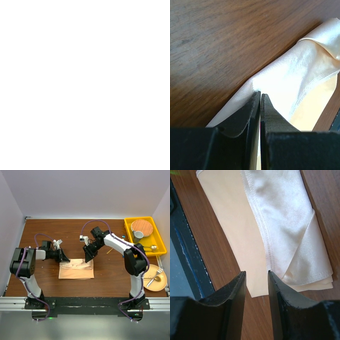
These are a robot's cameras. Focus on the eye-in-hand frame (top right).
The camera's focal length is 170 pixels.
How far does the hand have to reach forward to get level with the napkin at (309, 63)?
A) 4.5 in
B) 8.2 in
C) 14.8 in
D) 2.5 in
D) 2.5 in
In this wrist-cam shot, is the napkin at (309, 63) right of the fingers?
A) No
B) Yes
B) Yes
